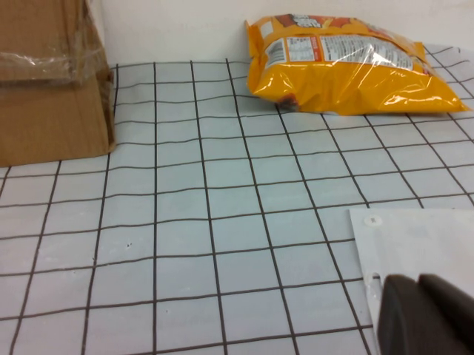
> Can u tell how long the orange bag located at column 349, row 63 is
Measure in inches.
8.7 inches
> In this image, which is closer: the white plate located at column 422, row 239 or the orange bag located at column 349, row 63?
the white plate
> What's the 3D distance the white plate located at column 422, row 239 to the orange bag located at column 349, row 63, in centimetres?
21.6 centimetres
